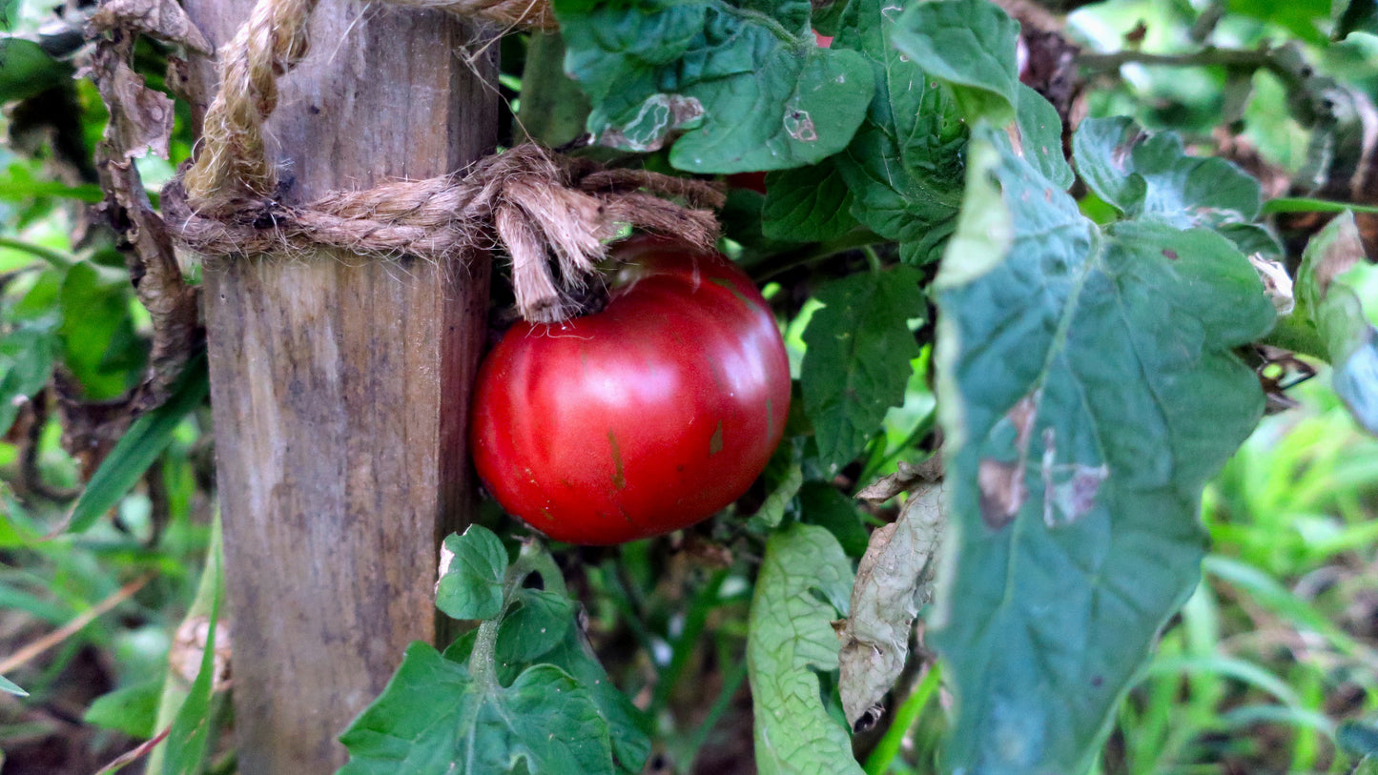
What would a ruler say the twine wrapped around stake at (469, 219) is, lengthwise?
12.0cm

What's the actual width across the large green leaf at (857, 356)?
2.9cm

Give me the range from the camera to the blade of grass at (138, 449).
27.8cm

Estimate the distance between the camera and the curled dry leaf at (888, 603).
20.3cm

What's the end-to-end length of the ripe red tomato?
7.5cm

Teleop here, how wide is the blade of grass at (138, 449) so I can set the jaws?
1.1cm

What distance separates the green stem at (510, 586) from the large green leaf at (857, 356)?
10.8cm

